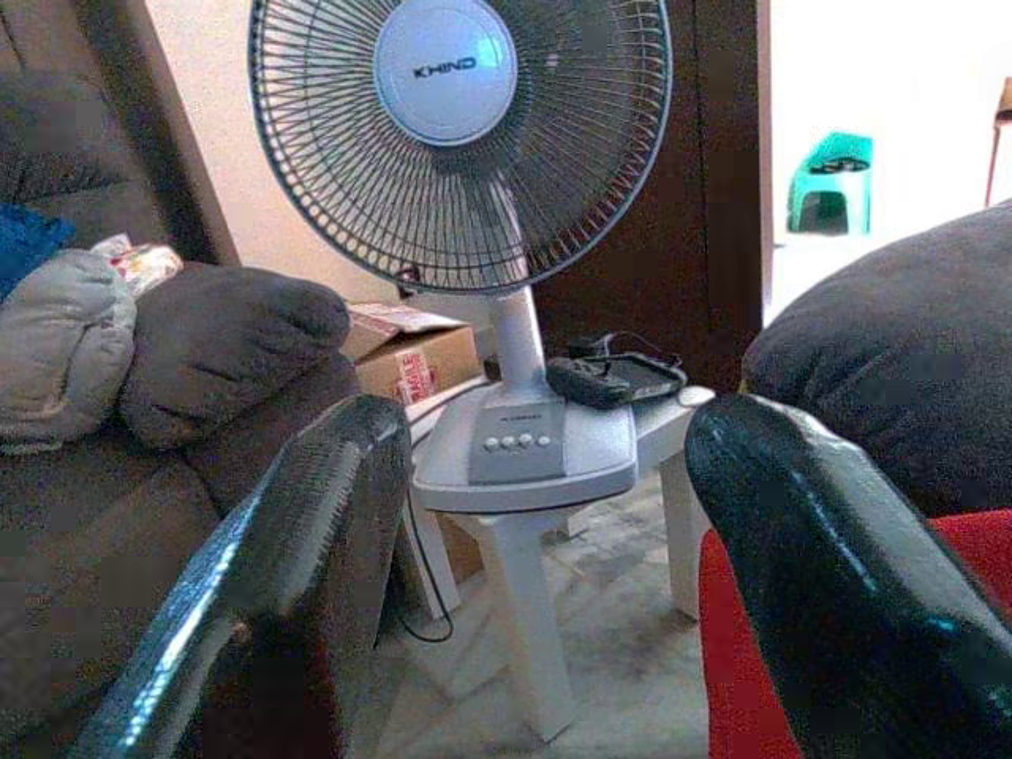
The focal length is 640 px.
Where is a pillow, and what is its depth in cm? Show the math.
Location: (198, 372)
Endpoints: (118, 406), (301, 280)
Apparent size = sqrt((301 - 118)^2 + (406 - 280)^2) = 222 px
Actual size: about 25.6 cm
Depth = focal length * actual size / apparent size = 640 * 25.6 / 222 = 73.8 cm
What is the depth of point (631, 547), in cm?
107.6
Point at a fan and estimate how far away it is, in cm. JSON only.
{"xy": [462, 143], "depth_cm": 49.1}
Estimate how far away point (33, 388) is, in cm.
72.3
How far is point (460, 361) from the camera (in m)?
1.027
